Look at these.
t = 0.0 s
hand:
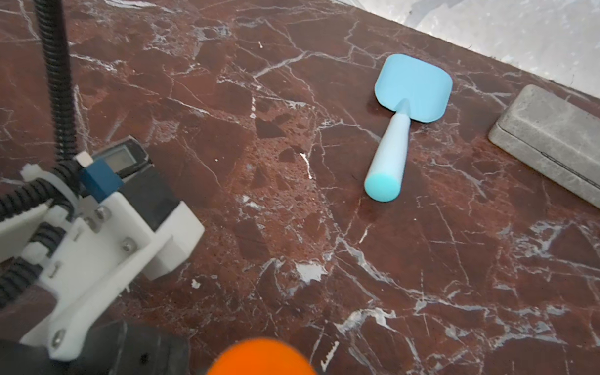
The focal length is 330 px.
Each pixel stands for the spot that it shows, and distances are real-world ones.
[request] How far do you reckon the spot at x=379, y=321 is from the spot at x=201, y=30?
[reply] 33.3 centimetres
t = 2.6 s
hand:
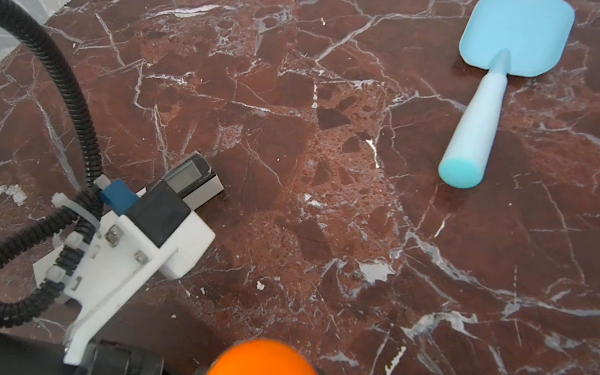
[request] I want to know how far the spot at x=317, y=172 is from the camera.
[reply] 27.3 centimetres
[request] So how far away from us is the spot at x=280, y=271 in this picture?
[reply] 23.5 centimetres
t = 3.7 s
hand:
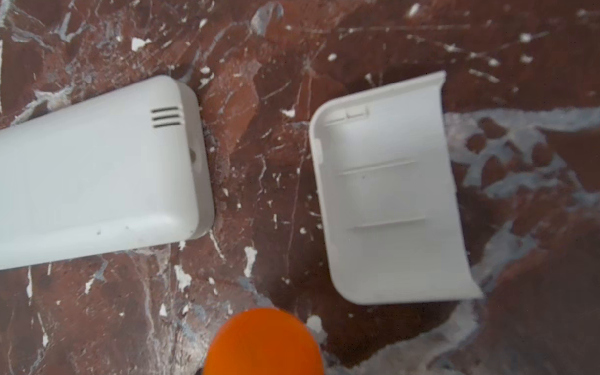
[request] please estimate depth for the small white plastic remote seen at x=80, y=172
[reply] 10.9 centimetres
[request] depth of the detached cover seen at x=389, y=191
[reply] 10.3 centimetres
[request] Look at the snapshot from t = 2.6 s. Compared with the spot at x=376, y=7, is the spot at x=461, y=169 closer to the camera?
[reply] Yes
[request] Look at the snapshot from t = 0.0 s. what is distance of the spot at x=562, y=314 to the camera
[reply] 26.0 centimetres
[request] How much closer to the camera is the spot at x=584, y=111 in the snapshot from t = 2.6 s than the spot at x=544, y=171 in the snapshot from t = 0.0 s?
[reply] 6.2 centimetres
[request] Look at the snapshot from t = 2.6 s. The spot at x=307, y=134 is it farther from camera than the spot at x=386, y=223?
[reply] Yes
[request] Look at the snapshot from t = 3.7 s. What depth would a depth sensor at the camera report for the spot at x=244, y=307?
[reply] 11.6 centimetres
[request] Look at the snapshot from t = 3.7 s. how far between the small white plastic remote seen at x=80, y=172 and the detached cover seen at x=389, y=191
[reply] 10.4 centimetres
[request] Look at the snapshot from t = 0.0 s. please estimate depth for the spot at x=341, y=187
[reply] 28.1 centimetres
